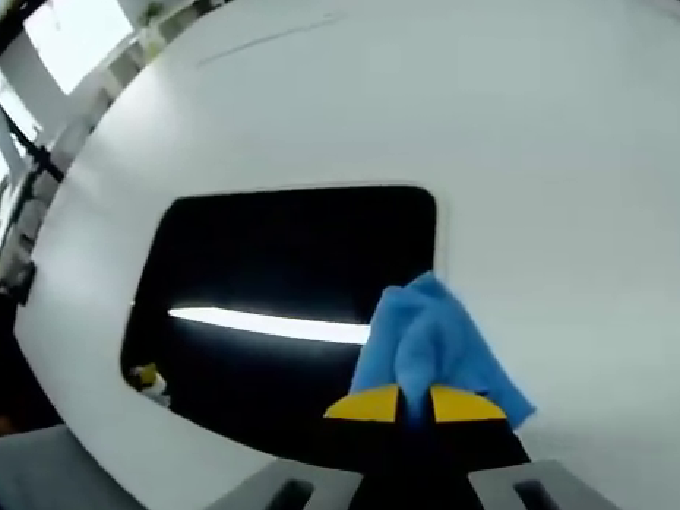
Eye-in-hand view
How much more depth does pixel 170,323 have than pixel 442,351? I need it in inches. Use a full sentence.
Pixel 170,323 sits deeper in the scene than pixel 442,351, by 3.1 in.
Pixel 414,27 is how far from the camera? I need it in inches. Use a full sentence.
The photo places pixel 414,27 at a depth of 11.2 in.
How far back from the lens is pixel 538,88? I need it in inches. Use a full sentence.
In camera coordinates, pixel 538,88 has a depth of 7.4 in.
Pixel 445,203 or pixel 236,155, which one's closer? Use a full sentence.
Between pixel 236,155 and pixel 445,203, the lens is nearest to pixel 445,203.
